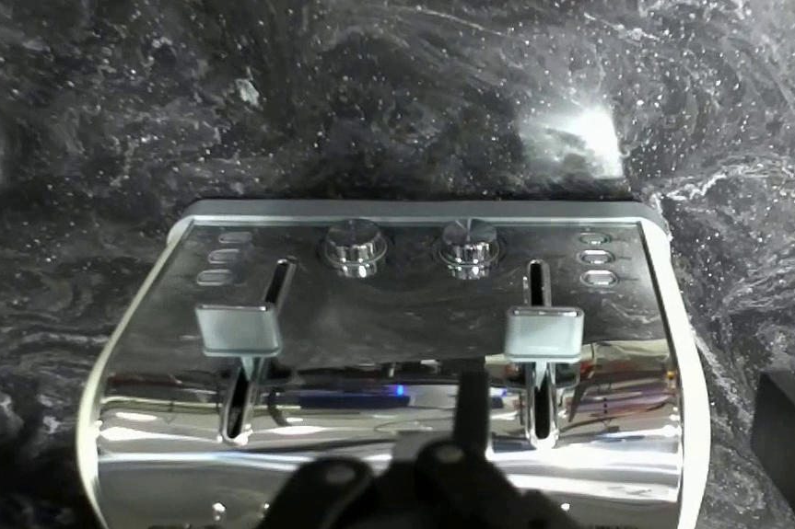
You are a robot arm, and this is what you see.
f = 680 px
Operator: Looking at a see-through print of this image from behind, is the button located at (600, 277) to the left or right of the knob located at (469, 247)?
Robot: left
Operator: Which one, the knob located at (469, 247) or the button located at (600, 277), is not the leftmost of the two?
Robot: the button
